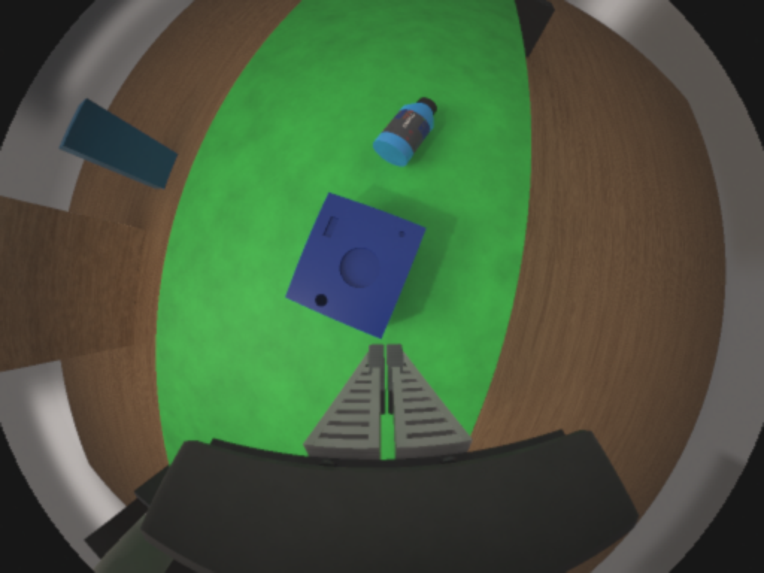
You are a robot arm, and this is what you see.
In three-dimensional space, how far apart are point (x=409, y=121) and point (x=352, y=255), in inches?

7.1 inches.

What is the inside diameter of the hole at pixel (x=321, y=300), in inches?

0.5 inches.

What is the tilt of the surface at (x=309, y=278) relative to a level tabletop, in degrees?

0°.

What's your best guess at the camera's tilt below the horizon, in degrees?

88°.

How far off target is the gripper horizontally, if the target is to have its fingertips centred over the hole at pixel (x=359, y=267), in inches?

2.4 inches.

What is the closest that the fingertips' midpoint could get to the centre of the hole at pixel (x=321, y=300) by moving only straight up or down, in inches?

2.7 inches.

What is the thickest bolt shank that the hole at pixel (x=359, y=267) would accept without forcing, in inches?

1.5 inches.

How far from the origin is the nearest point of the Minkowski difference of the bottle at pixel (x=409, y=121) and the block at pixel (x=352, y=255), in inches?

3.3 inches.

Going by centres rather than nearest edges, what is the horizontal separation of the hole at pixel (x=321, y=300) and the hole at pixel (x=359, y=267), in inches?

1.9 inches.

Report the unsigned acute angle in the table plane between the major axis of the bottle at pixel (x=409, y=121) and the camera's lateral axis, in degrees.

58°.

